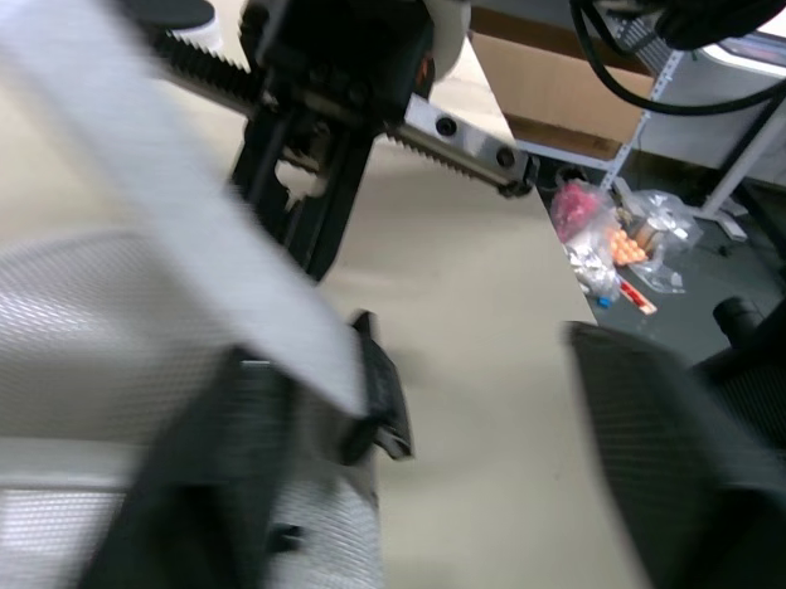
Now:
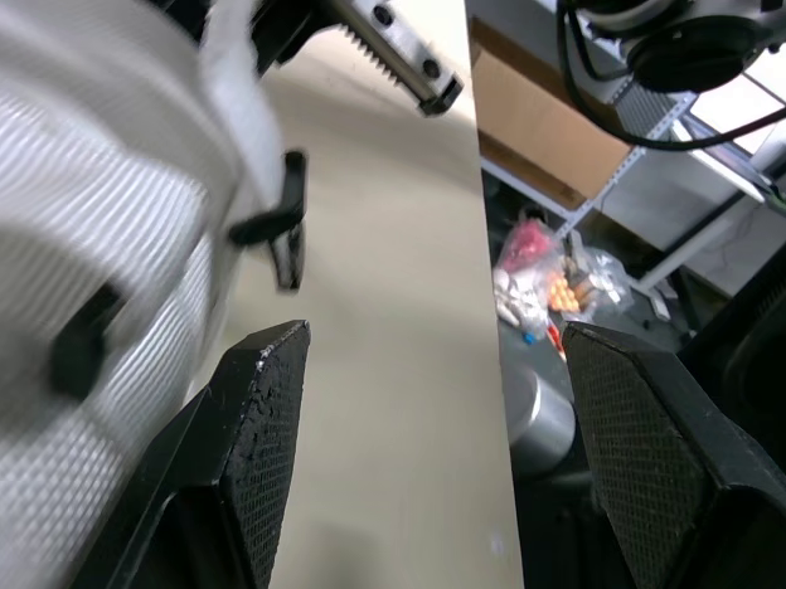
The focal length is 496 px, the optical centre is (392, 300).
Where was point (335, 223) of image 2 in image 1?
[421, 310]
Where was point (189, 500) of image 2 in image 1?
on the gripper
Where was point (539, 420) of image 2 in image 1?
hidden
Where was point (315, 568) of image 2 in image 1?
out of view
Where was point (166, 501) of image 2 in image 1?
on the gripper
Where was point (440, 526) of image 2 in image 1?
out of view
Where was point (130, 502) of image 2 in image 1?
on the gripper
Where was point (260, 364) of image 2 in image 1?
on the gripper
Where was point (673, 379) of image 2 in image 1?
on the gripper
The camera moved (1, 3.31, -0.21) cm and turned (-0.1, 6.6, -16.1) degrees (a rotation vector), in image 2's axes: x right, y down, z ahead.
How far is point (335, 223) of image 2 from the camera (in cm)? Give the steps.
Match in image 1: (421, 310)
Lens distortion: small
With the camera's turn undone = (421, 310) rotated by (0.1, -6.6, 16.1) degrees = (361, 309)
Parallax in y = 309 - 223 = 86 px
Pixels from centre = 309 - 300 = 9 px
Depth = (focal length · move down - pixels from centre · move ahead) / parallax = (496 · 3.31 - 9 · (-0.21)) / 86 = (1641.76 - (-1.89)) / 86 = 1643.65 / 86 = 19.1 cm
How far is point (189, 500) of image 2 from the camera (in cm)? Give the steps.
Match in image 1: it moves with the camera, so can't triangulate
Depth ≈ 5.9 cm
